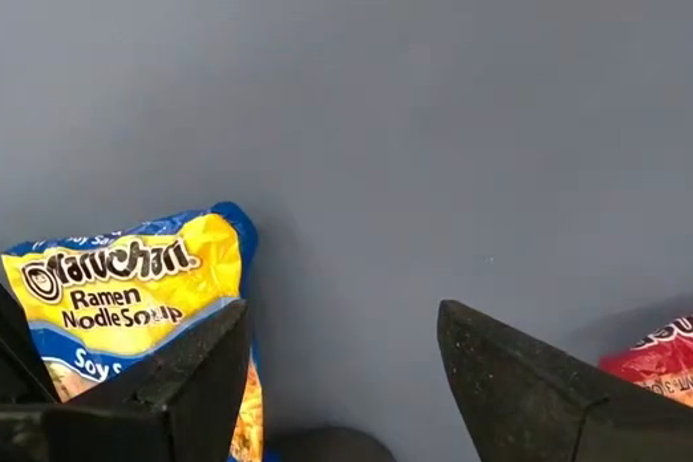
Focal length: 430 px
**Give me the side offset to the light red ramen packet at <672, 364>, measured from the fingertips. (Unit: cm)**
right: 9.4 cm

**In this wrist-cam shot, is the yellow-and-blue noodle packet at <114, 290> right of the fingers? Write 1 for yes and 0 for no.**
0

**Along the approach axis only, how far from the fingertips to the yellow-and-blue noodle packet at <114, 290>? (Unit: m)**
around 0.044 m

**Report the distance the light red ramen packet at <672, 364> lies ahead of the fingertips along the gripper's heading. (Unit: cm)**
around 0.6 cm

